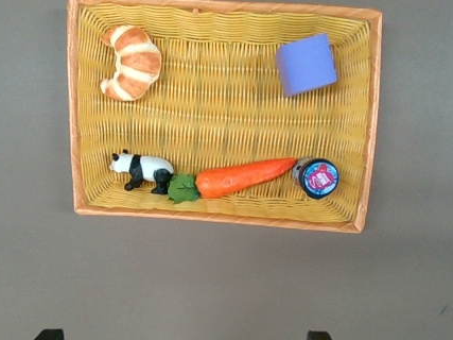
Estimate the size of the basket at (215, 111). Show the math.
True size ~ 39.7 cm
Edges: (69, 104), (375, 120)
Apparent size = sqrt((375 - 69)**2 + (120 - 104)**2) = 306 px
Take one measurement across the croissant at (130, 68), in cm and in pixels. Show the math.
True size ~ 9.6 cm
Edges: (129, 100), (132, 26)
Apparent size = sqrt((132 - 129)**2 + (100 - 26)**2) = 74 px
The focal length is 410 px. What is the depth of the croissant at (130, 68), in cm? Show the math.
Depth = focal length * true size / apparent size = 410 * 9.6 / 74 = 53.2 cm
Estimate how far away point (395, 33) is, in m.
0.568
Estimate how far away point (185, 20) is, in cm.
54.2
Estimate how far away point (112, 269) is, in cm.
63.6
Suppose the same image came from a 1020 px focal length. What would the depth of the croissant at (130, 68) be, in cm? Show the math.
Depth = focal length * true size / apparent size = 1020 * 9.6 / 74 = 132.3 cm
